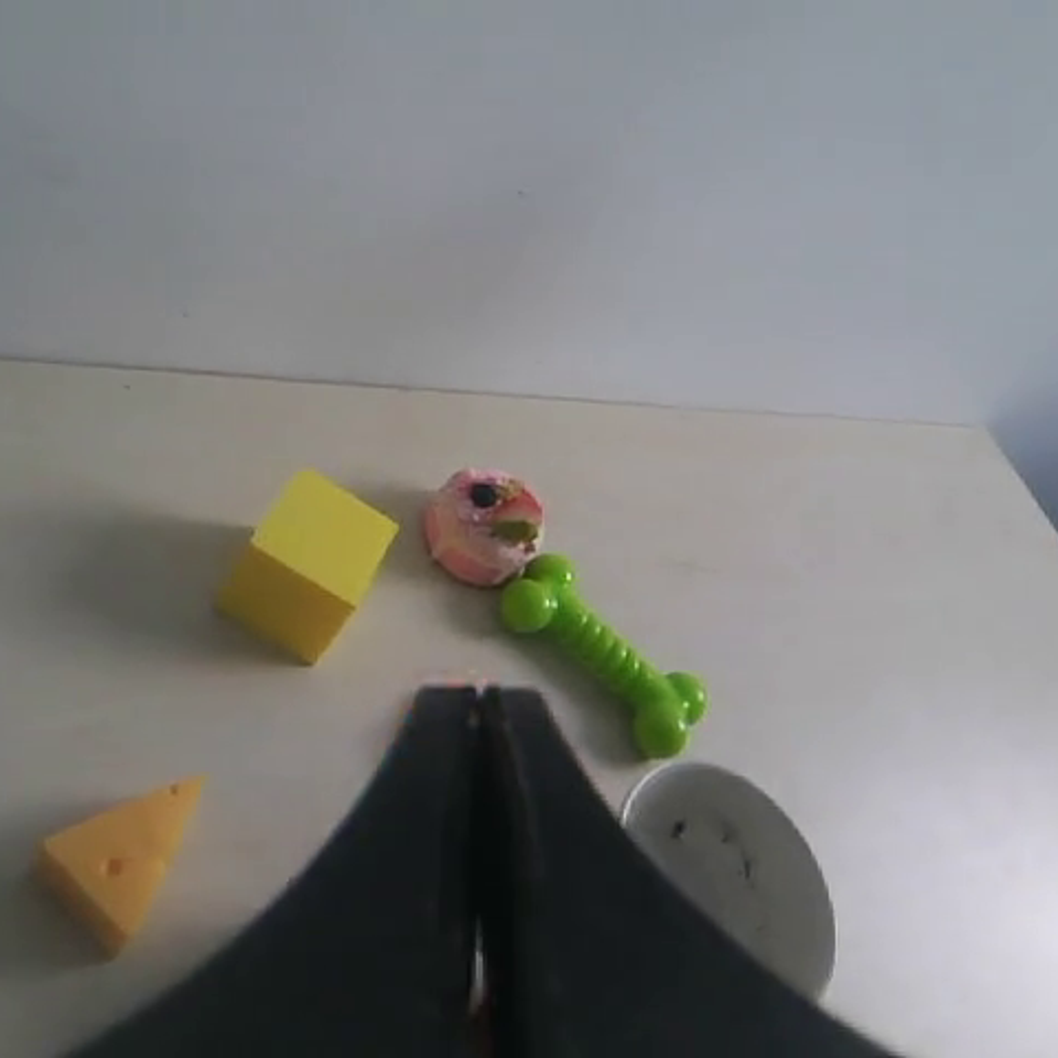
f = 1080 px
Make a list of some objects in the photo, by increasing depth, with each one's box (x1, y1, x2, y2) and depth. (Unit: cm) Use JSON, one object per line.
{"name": "orange triangular block", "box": [37, 776, 203, 954], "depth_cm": 42.3}
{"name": "yellow cube", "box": [216, 469, 399, 663], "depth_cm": 52.2}
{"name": "white bowl", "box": [619, 763, 835, 998], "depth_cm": 58.3}
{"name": "pink donut toy", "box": [423, 469, 542, 586], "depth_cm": 61.3}
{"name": "green bone toy", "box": [500, 553, 708, 758], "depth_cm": 61.7}

